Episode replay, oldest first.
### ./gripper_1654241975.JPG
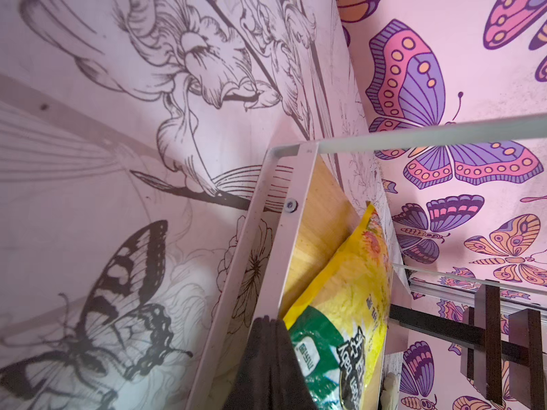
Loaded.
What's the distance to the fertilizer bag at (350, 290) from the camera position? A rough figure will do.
14 cm

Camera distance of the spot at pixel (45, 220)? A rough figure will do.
7 cm

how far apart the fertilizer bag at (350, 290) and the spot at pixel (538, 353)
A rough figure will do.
51 cm

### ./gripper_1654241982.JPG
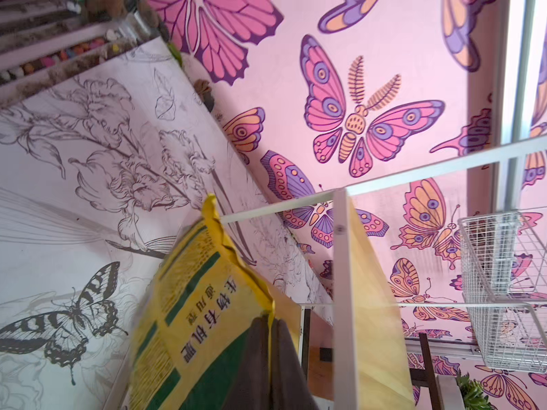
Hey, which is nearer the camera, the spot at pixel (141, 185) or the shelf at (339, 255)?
the shelf at (339, 255)

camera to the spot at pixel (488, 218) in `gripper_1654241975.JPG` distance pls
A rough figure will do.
46 cm

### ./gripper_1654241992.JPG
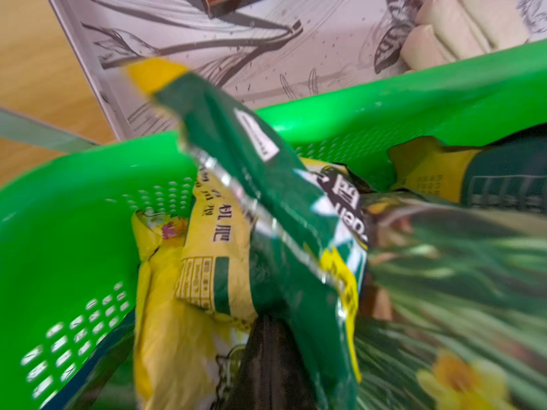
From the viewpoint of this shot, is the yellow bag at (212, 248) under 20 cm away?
yep

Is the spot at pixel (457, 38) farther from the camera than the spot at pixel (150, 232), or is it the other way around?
the spot at pixel (457, 38)

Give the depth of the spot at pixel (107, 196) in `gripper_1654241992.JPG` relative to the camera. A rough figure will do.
10 cm

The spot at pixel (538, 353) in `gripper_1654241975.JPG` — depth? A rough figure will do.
39 cm

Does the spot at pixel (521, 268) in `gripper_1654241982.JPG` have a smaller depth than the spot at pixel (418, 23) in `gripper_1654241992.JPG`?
nope

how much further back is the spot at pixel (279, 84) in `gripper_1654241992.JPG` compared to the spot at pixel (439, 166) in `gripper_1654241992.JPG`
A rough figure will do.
6 cm

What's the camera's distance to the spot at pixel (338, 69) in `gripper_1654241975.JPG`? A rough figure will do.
23 cm

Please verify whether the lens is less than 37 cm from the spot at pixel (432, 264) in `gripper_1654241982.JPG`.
nope

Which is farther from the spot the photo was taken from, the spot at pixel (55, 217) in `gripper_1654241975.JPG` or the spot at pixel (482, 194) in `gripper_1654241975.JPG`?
the spot at pixel (482, 194) in `gripper_1654241975.JPG`

